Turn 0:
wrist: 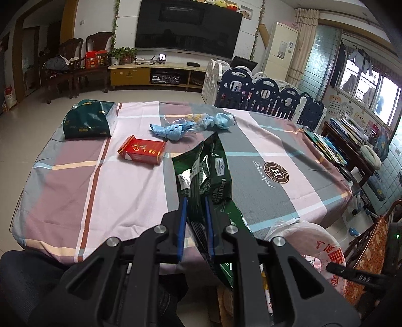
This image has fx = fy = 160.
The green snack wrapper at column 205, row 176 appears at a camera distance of twelve centimetres.
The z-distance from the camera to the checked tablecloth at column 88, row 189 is twenty-four centimetres.
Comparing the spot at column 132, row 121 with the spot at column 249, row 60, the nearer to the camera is the spot at column 132, row 121.
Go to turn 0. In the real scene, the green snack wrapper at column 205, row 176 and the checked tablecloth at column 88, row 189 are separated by twenty-five centimetres, point to point.
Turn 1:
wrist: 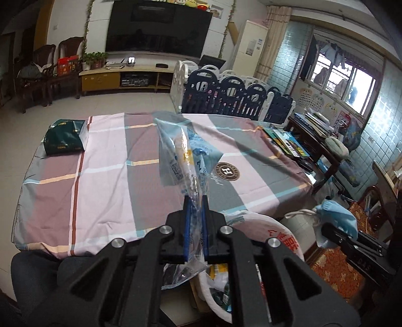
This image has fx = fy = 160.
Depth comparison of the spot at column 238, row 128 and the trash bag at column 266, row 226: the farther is the spot at column 238, row 128.
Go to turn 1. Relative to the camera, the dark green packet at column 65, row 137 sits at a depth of thirty-five centimetres.
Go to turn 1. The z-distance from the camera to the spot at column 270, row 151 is sixty-five centimetres.
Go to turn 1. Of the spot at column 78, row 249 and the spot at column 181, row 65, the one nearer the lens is the spot at column 78, row 249.
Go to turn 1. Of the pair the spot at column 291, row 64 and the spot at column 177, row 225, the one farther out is the spot at column 291, row 64.
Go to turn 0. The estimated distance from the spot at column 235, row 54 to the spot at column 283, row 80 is ninety-nine centimetres.
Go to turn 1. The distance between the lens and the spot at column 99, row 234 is twenty-four centimetres.
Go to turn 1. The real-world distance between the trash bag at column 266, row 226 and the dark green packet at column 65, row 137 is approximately sixty-four centimetres.
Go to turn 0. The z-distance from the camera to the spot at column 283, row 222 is twenty-three centimetres.
